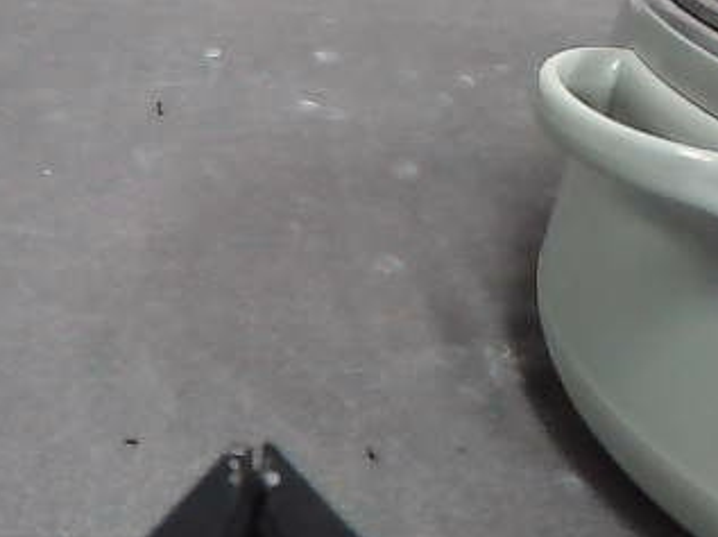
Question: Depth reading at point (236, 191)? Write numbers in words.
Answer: forty-four centimetres

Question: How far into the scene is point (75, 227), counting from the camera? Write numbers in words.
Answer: forty centimetres

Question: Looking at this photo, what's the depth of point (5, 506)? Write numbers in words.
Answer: twenty-seven centimetres

